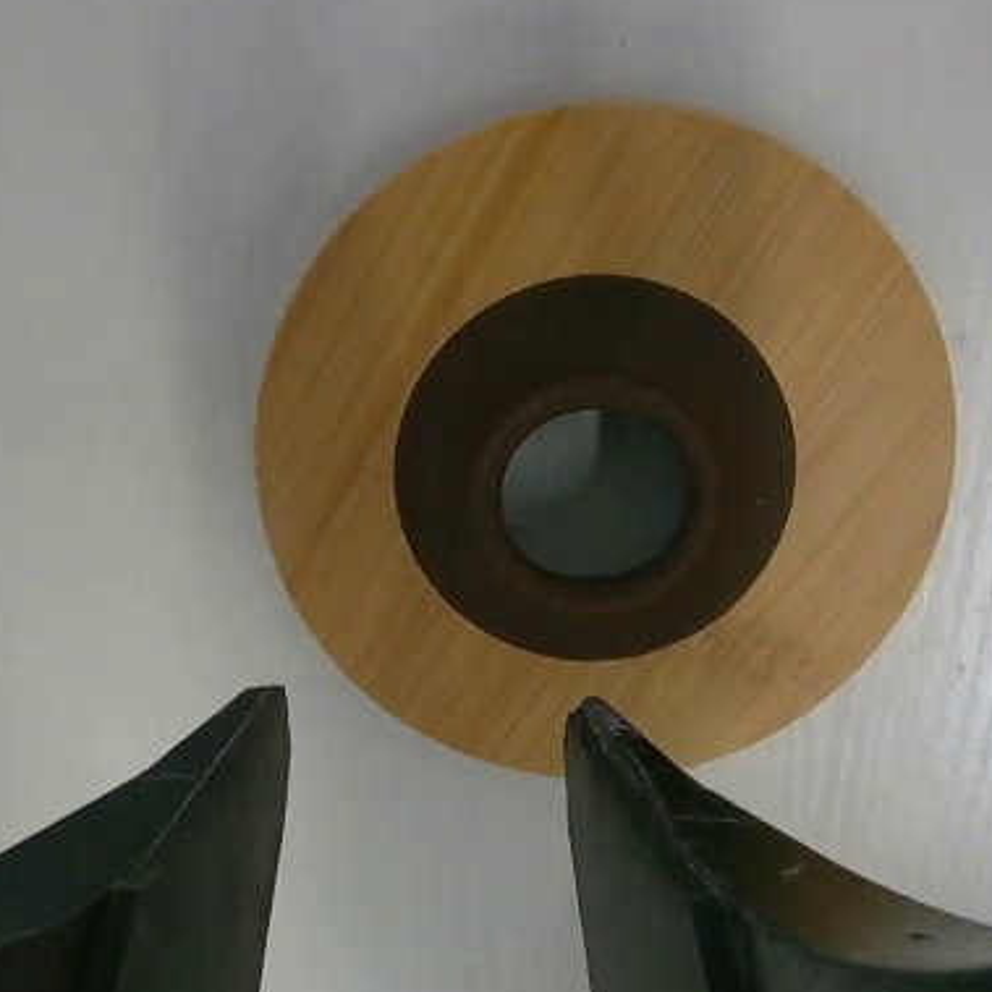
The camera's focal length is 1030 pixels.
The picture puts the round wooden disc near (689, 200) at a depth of 15.7 cm.
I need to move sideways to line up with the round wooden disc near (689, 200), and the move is 4.1 cm to the right.
